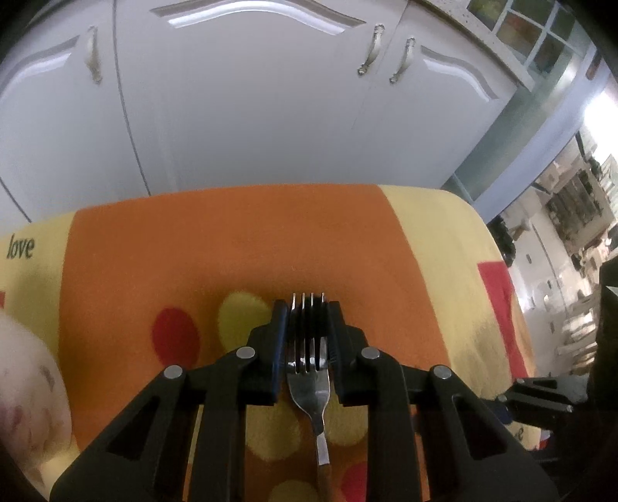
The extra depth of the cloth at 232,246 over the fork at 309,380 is 3.3 cm.
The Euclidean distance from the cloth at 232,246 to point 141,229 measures 6.7 cm.
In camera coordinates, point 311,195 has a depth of 17.7 cm.
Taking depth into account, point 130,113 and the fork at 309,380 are 46.6 cm apart.
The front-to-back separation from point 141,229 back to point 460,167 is 54.9 cm.
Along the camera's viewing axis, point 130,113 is 27.7 cm out.
